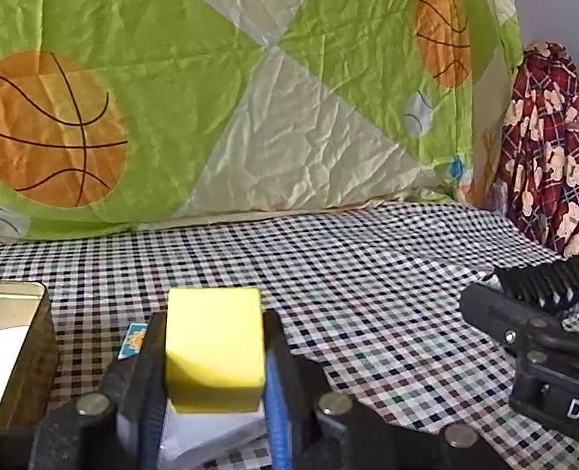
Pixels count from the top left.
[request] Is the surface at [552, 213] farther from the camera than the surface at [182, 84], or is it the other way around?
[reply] When the surface at [552, 213] and the surface at [182, 84] are compared by camera distance, the farther is the surface at [552, 213].
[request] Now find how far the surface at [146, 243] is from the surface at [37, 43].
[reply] The 3D distance between the surface at [37, 43] and the surface at [146, 243] comes to 240 millimetres.
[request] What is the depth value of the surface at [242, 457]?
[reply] Measured from the camera, the surface at [242, 457] is 196 millimetres away.
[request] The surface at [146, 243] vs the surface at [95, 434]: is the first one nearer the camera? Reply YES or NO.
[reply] NO
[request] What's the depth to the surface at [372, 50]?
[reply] Judging by eye, the surface at [372, 50] is 501 millimetres from the camera.
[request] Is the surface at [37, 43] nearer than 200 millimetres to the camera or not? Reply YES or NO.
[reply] NO
